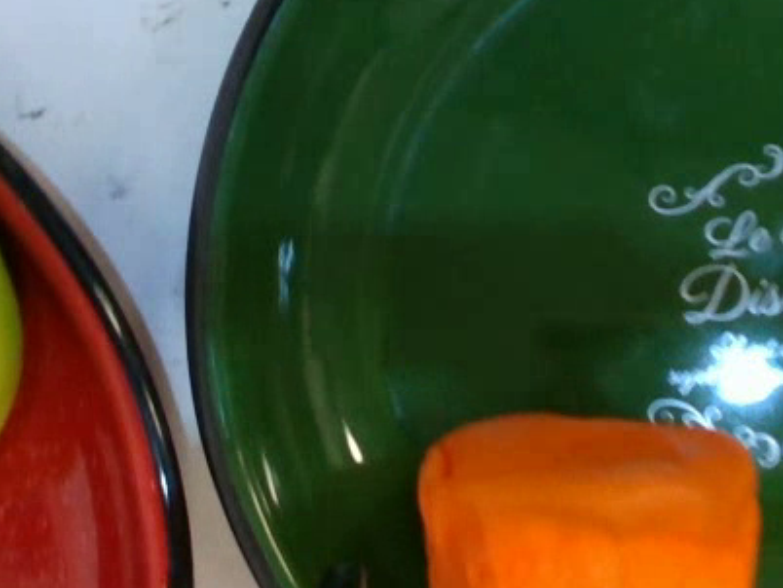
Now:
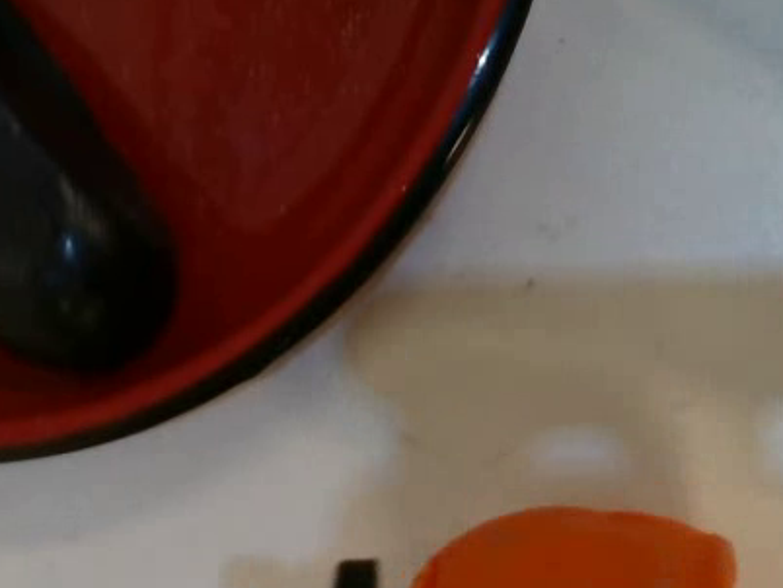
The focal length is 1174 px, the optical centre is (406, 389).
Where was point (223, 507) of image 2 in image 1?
out of view
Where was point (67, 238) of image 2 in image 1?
out of view
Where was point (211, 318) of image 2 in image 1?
out of view
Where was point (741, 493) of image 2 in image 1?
out of view
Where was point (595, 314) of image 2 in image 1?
out of view
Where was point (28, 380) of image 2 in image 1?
out of view
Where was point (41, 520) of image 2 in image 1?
out of view
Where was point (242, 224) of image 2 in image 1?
out of view
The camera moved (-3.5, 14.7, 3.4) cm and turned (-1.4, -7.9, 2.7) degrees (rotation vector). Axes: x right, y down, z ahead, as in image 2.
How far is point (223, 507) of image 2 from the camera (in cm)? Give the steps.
Match in image 1: out of view, so can't triangulate
Estimated depth ≈ 25.2 cm
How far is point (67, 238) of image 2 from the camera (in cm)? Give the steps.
Match in image 1: out of view, so can't triangulate
Estimated depth ≈ 21.6 cm
